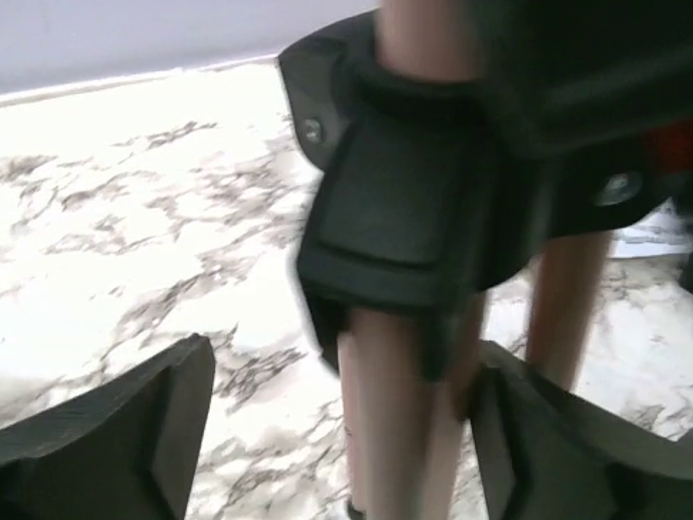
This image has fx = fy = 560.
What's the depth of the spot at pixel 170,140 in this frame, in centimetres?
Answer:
Its depth is about 52.7 centimetres.
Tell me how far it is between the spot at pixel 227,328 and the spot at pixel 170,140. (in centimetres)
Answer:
About 20.3 centimetres, straight-line.
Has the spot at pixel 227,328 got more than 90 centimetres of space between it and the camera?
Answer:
No
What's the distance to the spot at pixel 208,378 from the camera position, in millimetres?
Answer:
It's about 146 millimetres away.
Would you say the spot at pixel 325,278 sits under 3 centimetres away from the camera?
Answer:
No
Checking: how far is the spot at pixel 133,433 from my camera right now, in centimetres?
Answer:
Roughly 9.7 centimetres from the viewpoint.
